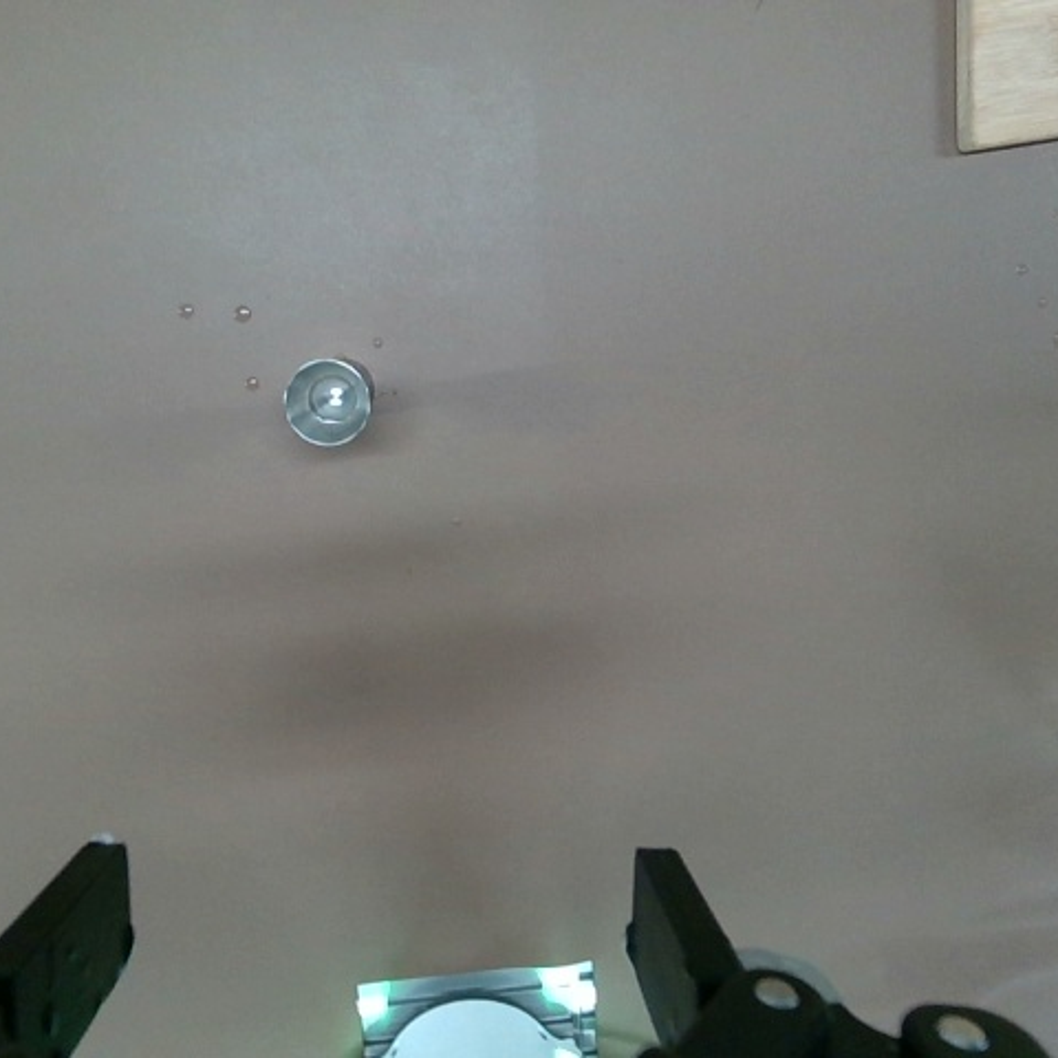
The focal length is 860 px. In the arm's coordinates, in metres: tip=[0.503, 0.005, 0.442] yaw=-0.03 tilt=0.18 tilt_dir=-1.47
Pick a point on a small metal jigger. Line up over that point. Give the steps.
Small metal jigger: at (322, 406)
Going straight down, the gripper lands at: (408, 457)
Error right in the picture ≈ -0.045 m
Error up in the picture ≈ 0.049 m
Picture right, in the arm's axes = (cos(yaw), sin(yaw)) = (cos(-0.03), sin(-0.03)) = (1.000, -0.030)
Picture up, in the arm's axes = (-sin(yaw), cos(yaw)) = (0.030, 1.000)
Move = error right * picture right + error up * picture up = -0.045 * (1.000, -0.030) + 0.049 * (0.030, 1.000) = (-0.044, 0.050) m
New position = tip + move = (0.503, 0.005) + (-0.044, 0.050) = (0.459, 0.055) m
Distance to move = sqrt((-0.044)^2 + 0.050^2) = 0.067 m
Lined up already (within 0.02 m)? 0.067 >= 0.02, so no
